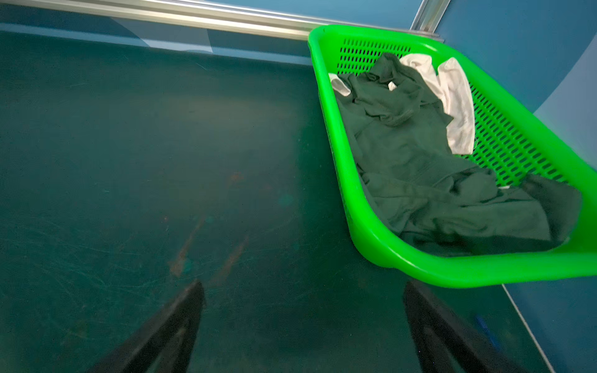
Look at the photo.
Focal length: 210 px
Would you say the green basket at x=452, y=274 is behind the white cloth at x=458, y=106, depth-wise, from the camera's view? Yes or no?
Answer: no
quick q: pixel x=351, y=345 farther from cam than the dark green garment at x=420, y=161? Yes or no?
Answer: no
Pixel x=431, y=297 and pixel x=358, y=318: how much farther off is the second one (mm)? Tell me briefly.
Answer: Approximately 113 mm.
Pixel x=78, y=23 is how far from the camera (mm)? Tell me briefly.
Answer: 371 mm, roughly.
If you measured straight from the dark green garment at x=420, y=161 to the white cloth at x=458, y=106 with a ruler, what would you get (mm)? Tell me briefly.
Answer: 146 mm
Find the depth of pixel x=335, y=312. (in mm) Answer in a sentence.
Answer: Its depth is about 194 mm.
